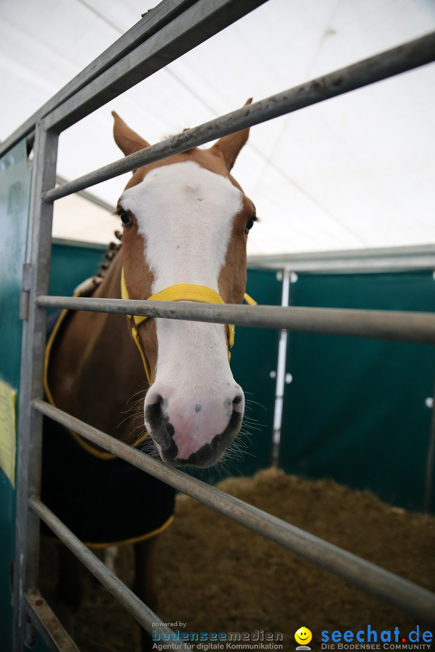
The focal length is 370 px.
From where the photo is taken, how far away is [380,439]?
3.44m

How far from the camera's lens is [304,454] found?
3.88 metres

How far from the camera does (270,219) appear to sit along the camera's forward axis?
10.7ft

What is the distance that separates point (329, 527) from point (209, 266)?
9.20 ft

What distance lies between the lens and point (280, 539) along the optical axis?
462mm

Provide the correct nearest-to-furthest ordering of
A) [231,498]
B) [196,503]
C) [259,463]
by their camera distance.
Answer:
[231,498] → [196,503] → [259,463]

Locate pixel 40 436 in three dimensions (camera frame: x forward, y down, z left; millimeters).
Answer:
(1097, 329, 529)

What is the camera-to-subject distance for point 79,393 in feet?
4.88

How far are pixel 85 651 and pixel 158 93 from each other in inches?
122

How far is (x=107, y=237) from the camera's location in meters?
3.67

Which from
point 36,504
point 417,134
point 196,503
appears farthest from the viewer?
point 196,503

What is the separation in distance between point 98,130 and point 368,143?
1812 mm

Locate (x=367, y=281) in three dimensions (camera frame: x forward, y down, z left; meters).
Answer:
(3.47, -0.43, -1.41)

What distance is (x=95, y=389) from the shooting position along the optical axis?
1452 mm

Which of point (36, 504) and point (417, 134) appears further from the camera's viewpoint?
point (417, 134)

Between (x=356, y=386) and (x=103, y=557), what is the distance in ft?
8.43

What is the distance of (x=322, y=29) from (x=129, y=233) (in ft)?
5.15

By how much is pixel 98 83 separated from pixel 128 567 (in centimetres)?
264

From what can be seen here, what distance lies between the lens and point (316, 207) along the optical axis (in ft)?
9.80

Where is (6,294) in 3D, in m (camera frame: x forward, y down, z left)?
(1.32, -0.11, 0.76)

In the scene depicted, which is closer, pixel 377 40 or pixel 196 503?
pixel 377 40

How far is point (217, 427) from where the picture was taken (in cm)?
71

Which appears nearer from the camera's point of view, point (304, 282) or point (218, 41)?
point (218, 41)
